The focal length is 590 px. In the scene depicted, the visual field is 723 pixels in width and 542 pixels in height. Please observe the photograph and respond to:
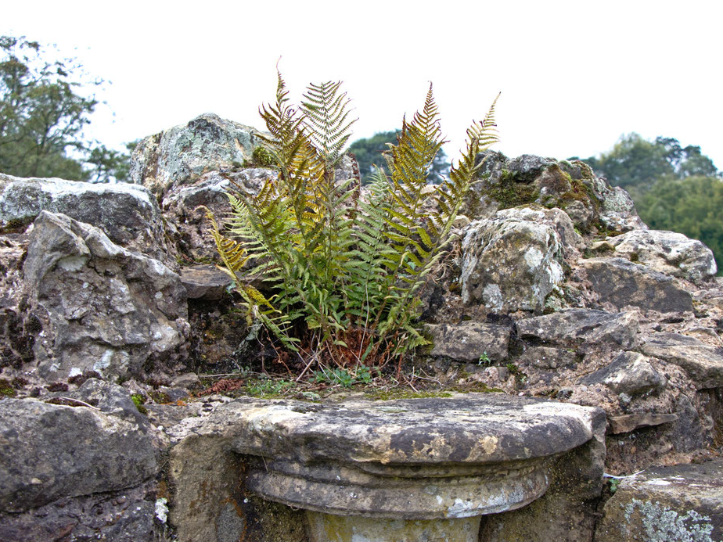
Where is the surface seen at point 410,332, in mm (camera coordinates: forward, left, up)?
(2664, -221, -275)

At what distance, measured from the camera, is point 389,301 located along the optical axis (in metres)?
2.70

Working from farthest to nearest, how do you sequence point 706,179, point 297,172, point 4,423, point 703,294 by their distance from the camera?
point 706,179 → point 703,294 → point 297,172 → point 4,423

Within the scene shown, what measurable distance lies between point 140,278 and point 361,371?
959mm

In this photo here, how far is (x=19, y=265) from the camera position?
208 centimetres

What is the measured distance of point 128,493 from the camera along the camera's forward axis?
1744 millimetres

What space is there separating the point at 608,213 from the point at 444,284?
1533mm

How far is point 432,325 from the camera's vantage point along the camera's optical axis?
9.20 feet

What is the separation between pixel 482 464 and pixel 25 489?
1221 millimetres

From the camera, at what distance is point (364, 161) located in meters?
27.1

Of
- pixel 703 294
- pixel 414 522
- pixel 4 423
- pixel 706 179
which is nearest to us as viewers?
pixel 4 423

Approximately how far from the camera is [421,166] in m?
2.48

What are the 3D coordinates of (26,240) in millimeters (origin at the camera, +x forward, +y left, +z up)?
(2181, 1220, 112)

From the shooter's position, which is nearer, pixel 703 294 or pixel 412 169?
pixel 412 169

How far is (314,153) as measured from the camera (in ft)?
8.14

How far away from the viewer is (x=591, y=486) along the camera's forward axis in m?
2.03

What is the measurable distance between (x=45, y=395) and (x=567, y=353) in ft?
6.28

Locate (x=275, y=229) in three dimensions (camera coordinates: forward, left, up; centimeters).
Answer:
(237, 34, 17)

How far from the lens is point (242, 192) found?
7.98ft

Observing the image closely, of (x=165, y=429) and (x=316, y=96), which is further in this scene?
(x=316, y=96)

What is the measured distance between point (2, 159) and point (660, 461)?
23847 mm

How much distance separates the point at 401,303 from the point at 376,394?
1.40 feet

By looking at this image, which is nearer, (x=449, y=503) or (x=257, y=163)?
(x=449, y=503)
